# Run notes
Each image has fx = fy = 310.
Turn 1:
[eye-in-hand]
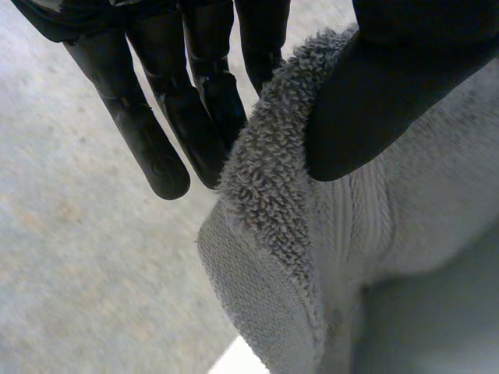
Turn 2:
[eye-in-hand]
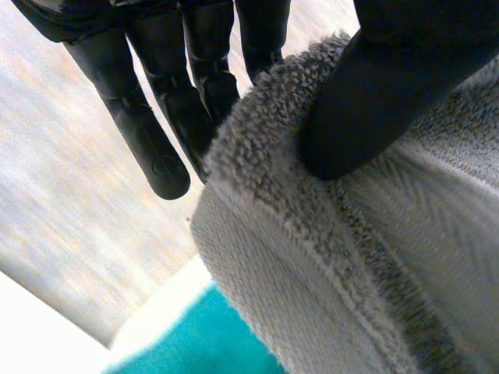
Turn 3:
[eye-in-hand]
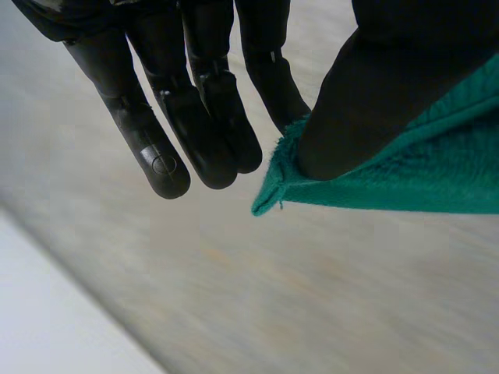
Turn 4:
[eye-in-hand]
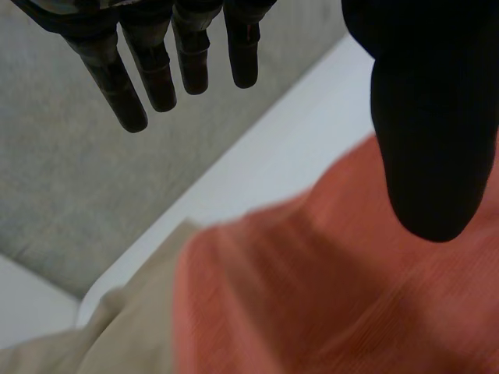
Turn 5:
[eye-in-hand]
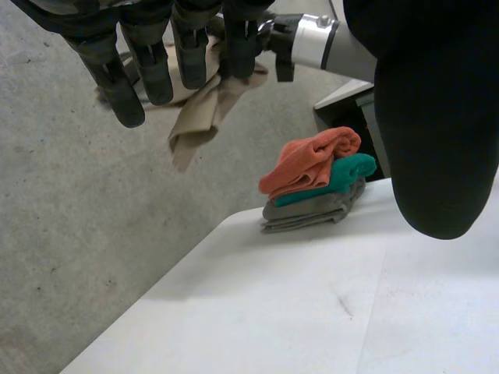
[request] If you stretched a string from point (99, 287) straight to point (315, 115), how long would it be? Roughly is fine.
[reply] 57 inches
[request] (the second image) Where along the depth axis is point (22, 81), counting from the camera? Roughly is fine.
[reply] 19 inches
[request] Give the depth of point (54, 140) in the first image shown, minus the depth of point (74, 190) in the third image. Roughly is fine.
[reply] -5 inches
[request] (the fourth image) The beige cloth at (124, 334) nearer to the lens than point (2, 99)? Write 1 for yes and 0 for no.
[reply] 1
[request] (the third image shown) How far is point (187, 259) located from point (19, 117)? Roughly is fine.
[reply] 26 inches
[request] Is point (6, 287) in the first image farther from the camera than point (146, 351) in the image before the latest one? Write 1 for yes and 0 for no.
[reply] 1
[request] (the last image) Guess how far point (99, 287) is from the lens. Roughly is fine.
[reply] 26 inches
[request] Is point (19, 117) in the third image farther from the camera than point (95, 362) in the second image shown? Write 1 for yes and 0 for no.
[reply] 1
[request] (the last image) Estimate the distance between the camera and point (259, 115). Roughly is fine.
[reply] 51 inches
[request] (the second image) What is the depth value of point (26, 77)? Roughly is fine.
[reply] 19 inches
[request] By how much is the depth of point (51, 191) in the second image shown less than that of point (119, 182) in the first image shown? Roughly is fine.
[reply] 3 inches
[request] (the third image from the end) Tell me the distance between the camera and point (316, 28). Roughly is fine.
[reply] 23 inches
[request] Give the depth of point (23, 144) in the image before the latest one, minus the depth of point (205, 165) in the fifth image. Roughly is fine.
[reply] -18 inches
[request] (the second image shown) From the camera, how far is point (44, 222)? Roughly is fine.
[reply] 21 inches
